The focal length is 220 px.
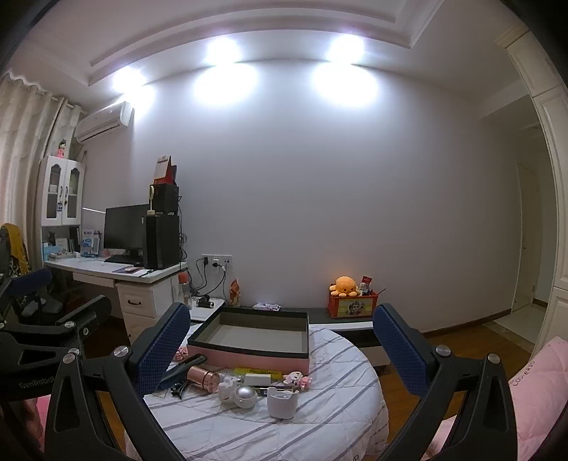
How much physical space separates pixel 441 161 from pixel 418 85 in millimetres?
821

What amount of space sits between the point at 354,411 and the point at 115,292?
2.211m

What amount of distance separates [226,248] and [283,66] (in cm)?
162.0

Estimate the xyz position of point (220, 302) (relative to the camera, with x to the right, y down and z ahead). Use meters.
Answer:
(-0.430, 0.436, 1.521)

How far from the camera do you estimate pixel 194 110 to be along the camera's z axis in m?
1.495

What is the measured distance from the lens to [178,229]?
4.837 feet

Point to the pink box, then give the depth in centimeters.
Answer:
(249, 337), 56.7 centimeters

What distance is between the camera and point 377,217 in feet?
4.981

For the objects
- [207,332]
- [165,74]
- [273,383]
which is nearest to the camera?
[273,383]

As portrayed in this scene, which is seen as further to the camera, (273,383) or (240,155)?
(240,155)

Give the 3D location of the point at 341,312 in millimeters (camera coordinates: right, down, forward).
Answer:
(408, 465, 1365)

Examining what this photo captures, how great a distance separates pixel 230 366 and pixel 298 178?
133.8cm

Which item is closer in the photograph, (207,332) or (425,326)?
(207,332)

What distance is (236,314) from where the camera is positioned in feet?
2.106

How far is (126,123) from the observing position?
149.1 cm

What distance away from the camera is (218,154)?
4.977ft

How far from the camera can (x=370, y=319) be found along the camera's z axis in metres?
1.321

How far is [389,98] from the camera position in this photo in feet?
4.695

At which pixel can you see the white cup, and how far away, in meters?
[281,403], 0.280 meters
